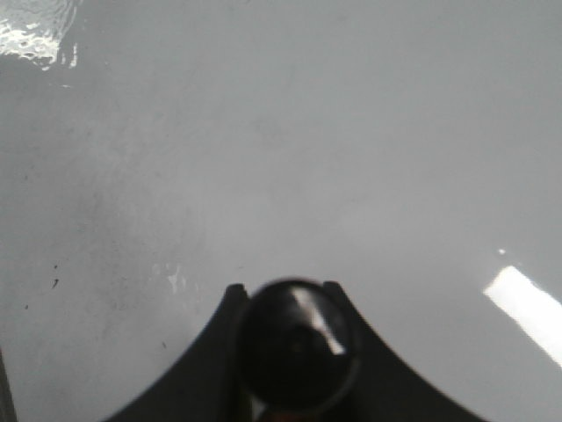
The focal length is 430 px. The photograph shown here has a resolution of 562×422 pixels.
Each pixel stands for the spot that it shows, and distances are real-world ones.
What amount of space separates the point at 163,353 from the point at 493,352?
0.13 metres

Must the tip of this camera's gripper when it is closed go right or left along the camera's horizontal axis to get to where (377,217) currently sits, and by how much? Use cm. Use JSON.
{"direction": "right", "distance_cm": 4.0}

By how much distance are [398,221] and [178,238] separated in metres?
0.10

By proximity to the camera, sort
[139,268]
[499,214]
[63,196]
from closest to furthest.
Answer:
[499,214] → [139,268] → [63,196]

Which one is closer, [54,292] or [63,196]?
[54,292]

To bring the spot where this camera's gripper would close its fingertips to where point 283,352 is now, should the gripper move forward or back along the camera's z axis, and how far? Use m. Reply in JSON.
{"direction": "back", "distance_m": 0.034}

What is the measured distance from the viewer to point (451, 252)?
0.17 m

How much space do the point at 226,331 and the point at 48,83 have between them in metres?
0.26

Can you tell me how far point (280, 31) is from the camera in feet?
0.83

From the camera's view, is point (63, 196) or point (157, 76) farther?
point (157, 76)

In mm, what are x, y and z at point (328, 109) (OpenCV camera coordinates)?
(23, -47, 220)

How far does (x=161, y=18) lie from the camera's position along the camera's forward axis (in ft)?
0.93

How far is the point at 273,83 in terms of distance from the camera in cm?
23.6

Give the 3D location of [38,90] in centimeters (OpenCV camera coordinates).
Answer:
(-15.7, -7.1, 27.7)

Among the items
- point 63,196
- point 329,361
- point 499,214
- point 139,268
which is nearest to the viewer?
point 329,361

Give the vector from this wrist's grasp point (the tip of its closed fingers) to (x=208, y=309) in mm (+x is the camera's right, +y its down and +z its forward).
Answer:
(-33, 14, 68)

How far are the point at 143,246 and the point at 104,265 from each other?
0.02 meters

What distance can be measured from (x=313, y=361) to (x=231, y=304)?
0.099 feet

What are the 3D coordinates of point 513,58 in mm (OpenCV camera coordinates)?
(112, -70, 212)

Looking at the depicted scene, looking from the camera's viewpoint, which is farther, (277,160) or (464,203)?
(277,160)

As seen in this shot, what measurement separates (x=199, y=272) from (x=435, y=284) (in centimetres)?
10.1

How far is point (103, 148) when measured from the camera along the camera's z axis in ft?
0.79

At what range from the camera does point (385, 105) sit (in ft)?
0.70

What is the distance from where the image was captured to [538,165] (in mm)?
185

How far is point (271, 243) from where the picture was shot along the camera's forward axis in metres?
0.19

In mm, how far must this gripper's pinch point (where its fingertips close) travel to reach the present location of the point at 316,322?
27

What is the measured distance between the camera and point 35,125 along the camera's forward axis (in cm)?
26.2
